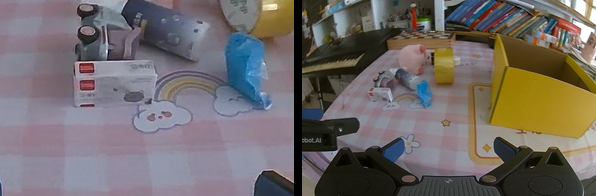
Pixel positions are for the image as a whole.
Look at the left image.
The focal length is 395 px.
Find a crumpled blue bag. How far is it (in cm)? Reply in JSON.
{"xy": [245, 67], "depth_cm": 27.6}
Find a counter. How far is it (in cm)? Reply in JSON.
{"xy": [87, 166], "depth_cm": 24.0}
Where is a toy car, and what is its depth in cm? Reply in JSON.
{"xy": [95, 31], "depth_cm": 27.2}
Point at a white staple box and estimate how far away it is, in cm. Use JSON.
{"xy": [115, 81], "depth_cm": 26.4}
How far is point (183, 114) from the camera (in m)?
0.276
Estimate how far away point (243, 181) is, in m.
0.236
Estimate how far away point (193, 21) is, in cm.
30.5
